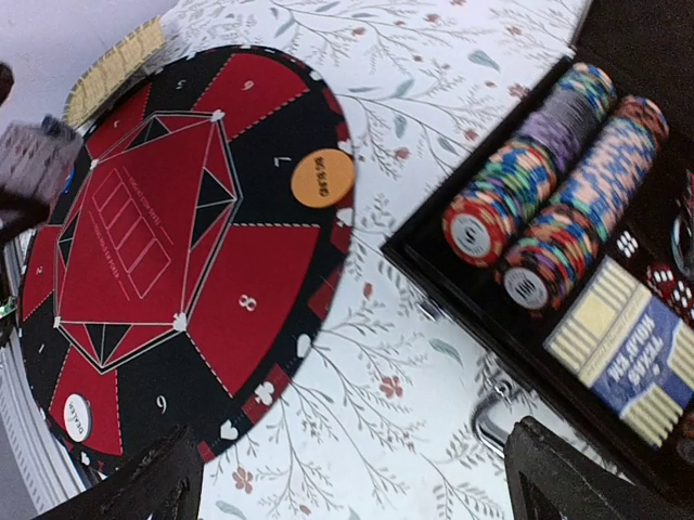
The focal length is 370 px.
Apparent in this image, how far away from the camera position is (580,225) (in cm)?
16.5

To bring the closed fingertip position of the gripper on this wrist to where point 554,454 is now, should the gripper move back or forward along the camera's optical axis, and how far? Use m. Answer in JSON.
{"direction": "back", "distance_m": 0.024}

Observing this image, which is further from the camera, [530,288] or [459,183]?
[459,183]

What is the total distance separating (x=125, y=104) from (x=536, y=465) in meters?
0.56

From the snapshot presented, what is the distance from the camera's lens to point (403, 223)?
20.5 centimetres

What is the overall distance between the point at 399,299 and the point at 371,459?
100 millimetres

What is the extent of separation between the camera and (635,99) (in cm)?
17.5

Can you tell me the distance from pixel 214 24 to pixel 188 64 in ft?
0.28

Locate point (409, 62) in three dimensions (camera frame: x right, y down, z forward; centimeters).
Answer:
(5.2, -16.9, 28.7)

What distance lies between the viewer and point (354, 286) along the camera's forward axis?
23.5cm

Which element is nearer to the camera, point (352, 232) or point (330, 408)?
point (330, 408)

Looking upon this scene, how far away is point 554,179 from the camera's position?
18.6cm

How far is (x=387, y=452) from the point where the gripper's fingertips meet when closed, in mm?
121

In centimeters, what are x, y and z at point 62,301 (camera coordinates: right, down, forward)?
(-31.9, 4.9, 32.4)

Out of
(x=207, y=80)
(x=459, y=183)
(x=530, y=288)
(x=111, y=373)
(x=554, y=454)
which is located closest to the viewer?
(x=554, y=454)

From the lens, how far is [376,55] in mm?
300

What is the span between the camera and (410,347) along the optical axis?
212mm

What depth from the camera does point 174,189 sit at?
0.32 m

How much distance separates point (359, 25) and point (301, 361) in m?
0.32

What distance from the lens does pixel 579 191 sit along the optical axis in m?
0.17

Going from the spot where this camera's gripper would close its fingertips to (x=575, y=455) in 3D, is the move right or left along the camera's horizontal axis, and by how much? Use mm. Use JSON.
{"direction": "right", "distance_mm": 51}

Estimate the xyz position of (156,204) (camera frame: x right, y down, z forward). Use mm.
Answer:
(-182, -51, 316)

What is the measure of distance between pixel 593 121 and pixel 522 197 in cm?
7.9

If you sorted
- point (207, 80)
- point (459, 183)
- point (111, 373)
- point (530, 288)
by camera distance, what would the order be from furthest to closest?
1. point (207, 80)
2. point (111, 373)
3. point (459, 183)
4. point (530, 288)

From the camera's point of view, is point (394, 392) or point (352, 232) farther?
point (352, 232)

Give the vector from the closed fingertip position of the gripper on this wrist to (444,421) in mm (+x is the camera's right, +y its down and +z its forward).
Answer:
(53, 42, 99)

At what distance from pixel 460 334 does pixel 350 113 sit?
0.19 meters
